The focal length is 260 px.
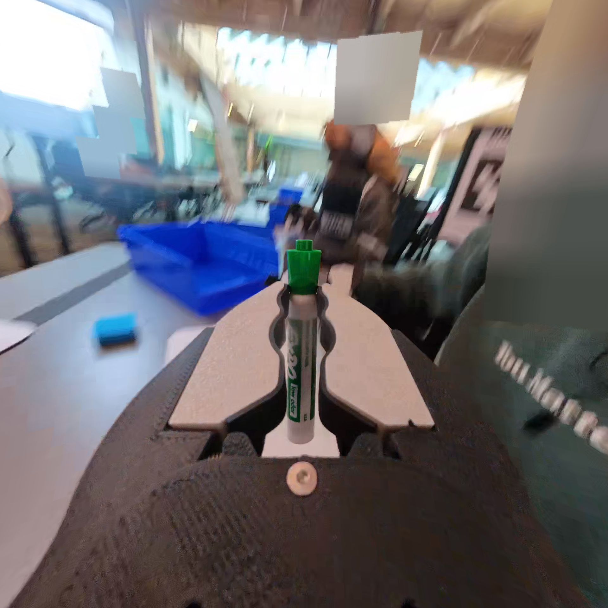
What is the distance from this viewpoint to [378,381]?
0.07 meters

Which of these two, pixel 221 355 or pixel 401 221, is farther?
pixel 401 221

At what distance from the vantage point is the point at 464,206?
0.72 metres

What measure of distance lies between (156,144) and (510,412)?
6303 mm

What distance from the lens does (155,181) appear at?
2915 millimetres

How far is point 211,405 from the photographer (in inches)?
2.66

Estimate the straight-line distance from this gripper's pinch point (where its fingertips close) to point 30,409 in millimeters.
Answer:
326

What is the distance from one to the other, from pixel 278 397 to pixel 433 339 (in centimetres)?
45.6

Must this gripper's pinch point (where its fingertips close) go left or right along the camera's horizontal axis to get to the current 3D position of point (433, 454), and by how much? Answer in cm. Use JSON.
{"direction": "right", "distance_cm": 3.0}

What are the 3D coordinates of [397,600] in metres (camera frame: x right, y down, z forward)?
(0.014, 0.043, 0.037)

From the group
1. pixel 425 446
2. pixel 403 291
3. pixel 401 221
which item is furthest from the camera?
pixel 401 221

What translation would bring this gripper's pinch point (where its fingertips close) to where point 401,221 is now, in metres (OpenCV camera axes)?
(0.445, -0.370, 1.023)

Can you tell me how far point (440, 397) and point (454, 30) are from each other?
587.4cm

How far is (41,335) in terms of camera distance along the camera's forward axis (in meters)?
0.37

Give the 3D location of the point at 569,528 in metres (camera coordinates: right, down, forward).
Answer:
(0.180, 0.152, 0.173)

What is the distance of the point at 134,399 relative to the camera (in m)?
0.07

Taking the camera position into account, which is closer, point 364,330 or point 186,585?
point 186,585

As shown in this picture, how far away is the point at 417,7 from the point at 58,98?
204.11 inches

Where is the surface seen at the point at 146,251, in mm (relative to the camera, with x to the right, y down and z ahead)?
(-309, -102, 500)

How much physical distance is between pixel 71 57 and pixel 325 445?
0.83 m

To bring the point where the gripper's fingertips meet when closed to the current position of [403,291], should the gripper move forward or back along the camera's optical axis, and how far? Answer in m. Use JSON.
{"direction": "forward", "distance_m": 0.325}

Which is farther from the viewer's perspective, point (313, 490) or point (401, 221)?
point (401, 221)

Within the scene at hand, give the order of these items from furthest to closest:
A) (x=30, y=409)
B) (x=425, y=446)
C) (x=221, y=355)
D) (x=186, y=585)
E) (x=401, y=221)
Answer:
(x=401, y=221) → (x=30, y=409) → (x=221, y=355) → (x=425, y=446) → (x=186, y=585)

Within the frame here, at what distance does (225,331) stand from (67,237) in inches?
37.32

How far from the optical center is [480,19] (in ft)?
10.79

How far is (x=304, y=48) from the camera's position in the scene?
13.956 feet

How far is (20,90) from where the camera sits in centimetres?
54.6
